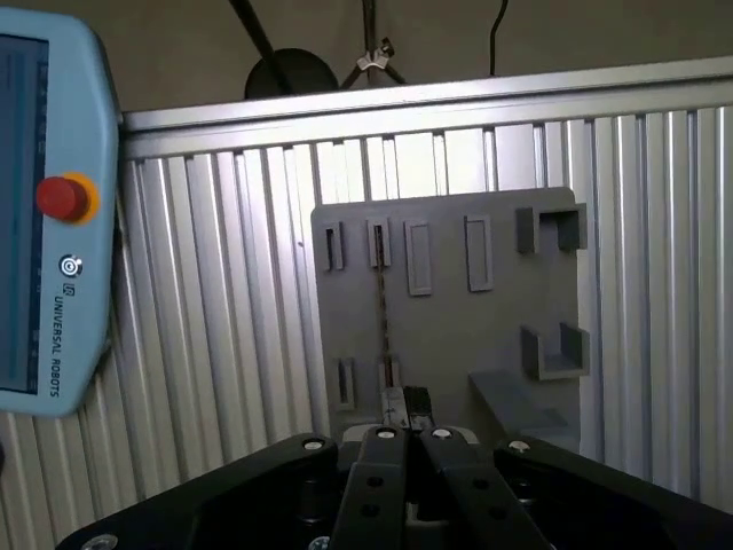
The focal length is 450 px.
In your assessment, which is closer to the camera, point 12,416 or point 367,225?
point 367,225

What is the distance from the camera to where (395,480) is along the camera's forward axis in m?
0.09

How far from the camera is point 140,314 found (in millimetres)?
372

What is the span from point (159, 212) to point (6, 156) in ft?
0.35

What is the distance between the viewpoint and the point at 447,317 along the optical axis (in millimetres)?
361

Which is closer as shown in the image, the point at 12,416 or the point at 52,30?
the point at 52,30

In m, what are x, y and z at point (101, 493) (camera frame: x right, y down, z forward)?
(-0.232, 0.186, 0.390)

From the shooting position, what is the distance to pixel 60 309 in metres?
0.33

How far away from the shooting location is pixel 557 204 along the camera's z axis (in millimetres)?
319

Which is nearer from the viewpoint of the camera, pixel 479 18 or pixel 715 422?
pixel 715 422

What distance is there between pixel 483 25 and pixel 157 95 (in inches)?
31.97

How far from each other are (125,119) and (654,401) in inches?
19.13

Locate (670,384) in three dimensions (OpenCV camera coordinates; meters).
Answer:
(0.252, 0.087, 0.372)

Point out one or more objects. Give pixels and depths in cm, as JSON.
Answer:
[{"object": "light blue teach pendant", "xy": [46, 219], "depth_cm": 32.4}, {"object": "slatted metal table", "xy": [230, 345], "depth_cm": 37.3}, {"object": "grey holder plate", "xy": [458, 332], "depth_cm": 36.3}]

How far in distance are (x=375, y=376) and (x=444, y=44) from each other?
982 millimetres

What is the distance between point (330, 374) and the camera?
364 mm

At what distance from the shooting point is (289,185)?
1.181ft

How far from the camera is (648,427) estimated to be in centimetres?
37.7
